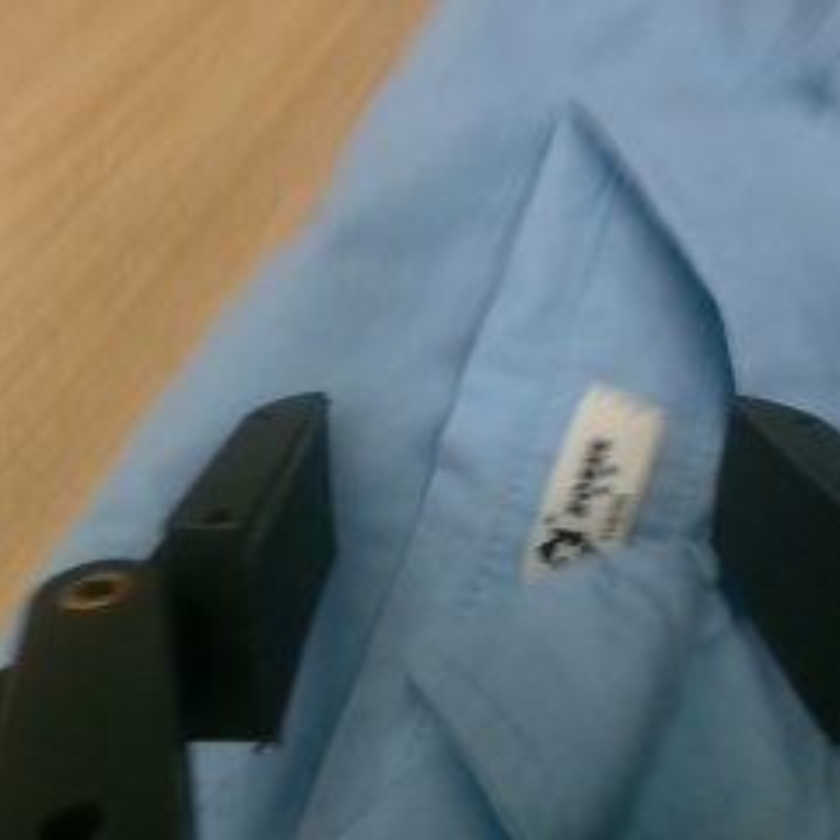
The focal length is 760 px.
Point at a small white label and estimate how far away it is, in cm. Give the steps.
Pixel: (600, 474)
Opposite edges: (550, 473), (639, 505)
Size in pixels = sqrt((639 - 550)^2 + (505 - 473)^2) = 95 px
True size: about 1.3 cm
Distance from the camera = focal length * true size / size in pixels = 760 * 1.3 / 95 = 10.4 cm
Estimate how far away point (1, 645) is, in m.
0.12
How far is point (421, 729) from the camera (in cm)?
9.4
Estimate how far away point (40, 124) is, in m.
0.15
